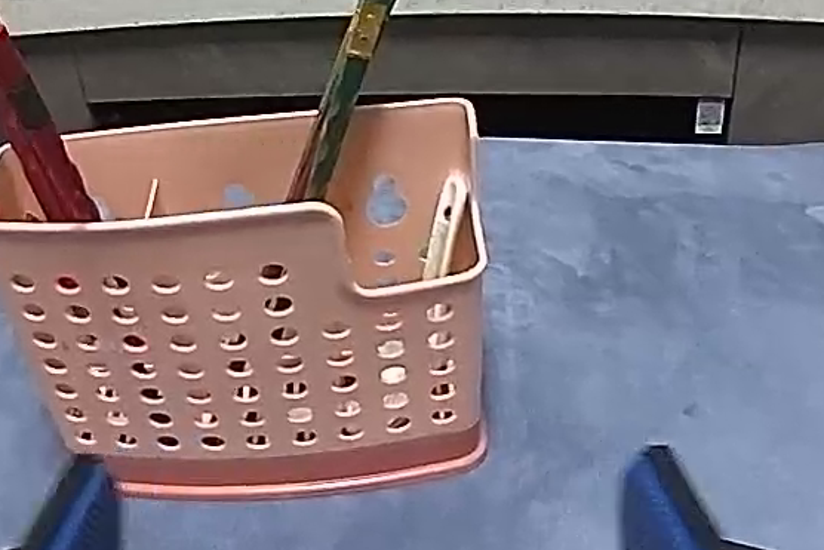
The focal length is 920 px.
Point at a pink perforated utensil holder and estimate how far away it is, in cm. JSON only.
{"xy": [212, 344], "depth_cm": 32.9}
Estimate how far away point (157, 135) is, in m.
0.351
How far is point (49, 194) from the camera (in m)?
0.347
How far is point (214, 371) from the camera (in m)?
0.338
